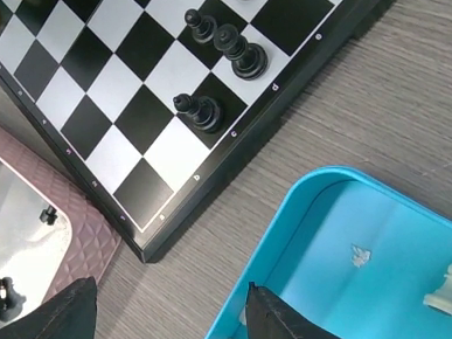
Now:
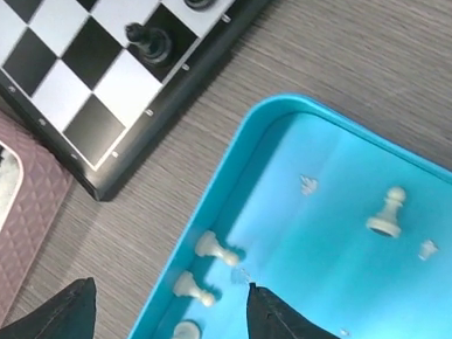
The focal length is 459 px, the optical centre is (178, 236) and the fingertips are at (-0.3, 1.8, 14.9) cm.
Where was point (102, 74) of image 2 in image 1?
[153, 139]
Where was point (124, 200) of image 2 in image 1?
[170, 262]
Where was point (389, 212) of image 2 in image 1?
[449, 289]
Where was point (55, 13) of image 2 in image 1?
[111, 82]
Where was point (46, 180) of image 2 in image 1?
[94, 240]
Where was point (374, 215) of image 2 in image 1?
[432, 291]
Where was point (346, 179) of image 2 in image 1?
[401, 251]
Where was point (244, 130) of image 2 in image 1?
[292, 198]
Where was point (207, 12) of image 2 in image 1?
[256, 81]
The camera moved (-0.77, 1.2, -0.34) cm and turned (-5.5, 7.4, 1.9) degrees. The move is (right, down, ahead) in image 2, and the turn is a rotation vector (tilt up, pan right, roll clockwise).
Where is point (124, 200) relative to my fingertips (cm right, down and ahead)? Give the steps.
Match in image 1: (170, 262)
Lens distortion: small
With the camera's turn undone = (170, 262) rotated by (5.5, -7.4, -1.9) degrees = (110, 219)
Parallax in y = 219 − 200 = 19 px
Pixels from centre = 219 − 236 = -17 px
Depth = (focal length × move down − pixels from centre × move ahead) ÷ parallax = (459 × 1.2 − (-17) × (-0.34)) ÷ 19 = (550.8 − 5.78) ÷ 19 = 545.02 ÷ 19 = 28.7 cm
Right of the camera = (x − centre x) × depth ÷ focal length = (124 − 178) × 28.7 ÷ 459 = -3.4 cm
Down from the camera = (y − centre y) × depth ÷ focal length = (200 − 236) × 28.7 ÷ 459 = -2.3 cm
From the fingertips = (right, down, depth) − fingertips = (-3.4, -2.3, 28.7) − (-0.3, 1.8, 14.9) = (-3.1, -4.1, 13.8) cm
Between the fingers? no
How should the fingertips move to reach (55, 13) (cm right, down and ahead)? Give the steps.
Match in image 1: (111, 82)
Lens distortion: small, but there's too little parallax to triangulate reliably
Estimated depth ≈ 27.3 cm
Right of the camera ≈ -7.4 cm
Down from the camera ≈ -13.4 cm
From the fingertips = (right, down, depth) − fingertips = (-7.4, -13.4, 27.3) − (-0.3, 1.8, 14.9) = (-7.1, -15.2, 12.4) cm
Between the fingers? no
